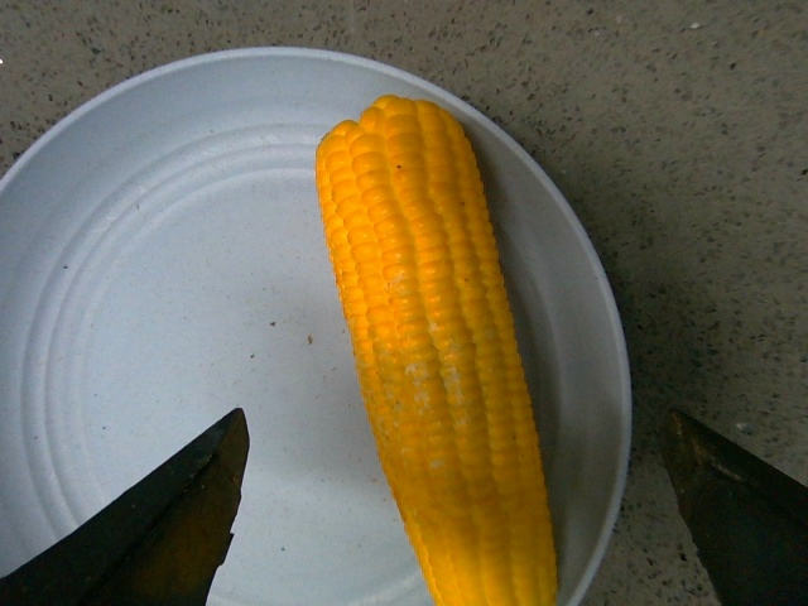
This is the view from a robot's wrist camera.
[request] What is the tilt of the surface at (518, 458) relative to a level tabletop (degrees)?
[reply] 40
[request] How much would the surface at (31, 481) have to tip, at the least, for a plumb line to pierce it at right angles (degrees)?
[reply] 21
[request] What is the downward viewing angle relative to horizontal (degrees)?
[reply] 85
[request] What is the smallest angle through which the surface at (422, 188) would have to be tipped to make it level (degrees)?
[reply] 15
